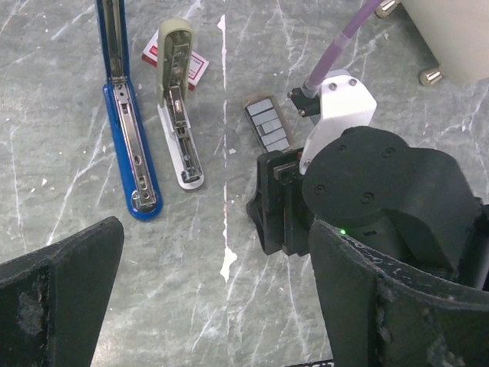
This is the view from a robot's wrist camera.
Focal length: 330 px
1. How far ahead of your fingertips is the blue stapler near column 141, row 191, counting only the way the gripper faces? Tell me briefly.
Close to 12.5 centimeters.
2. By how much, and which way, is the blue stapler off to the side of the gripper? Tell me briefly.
For the blue stapler: 8.2 centimeters left.
